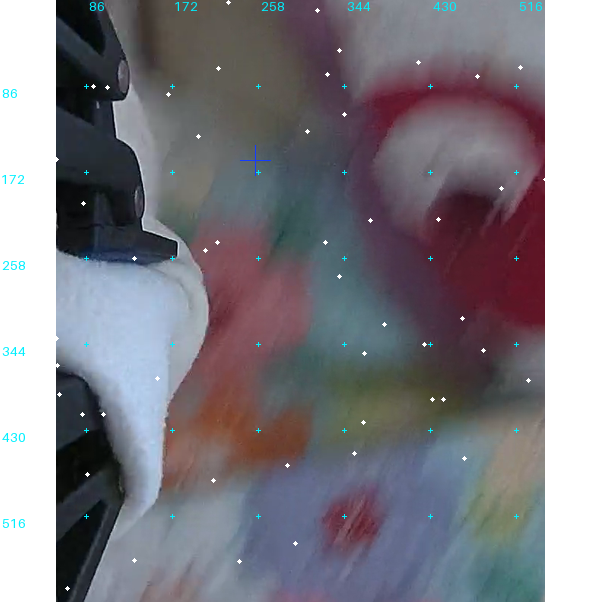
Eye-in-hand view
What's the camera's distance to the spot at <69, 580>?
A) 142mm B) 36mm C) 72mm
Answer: C
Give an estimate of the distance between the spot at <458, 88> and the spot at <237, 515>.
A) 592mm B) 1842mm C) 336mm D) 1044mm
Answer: C
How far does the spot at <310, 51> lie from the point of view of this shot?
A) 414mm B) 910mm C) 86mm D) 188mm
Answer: A
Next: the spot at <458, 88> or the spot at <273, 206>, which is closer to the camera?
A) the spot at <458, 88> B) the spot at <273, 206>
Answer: A
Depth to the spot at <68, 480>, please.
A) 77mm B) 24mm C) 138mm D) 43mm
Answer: A
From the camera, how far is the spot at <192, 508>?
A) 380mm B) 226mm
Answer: A
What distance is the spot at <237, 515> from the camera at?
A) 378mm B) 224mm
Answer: A
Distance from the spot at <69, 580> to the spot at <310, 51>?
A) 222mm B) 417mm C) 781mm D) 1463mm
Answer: B
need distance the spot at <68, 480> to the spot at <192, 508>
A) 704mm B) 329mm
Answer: B
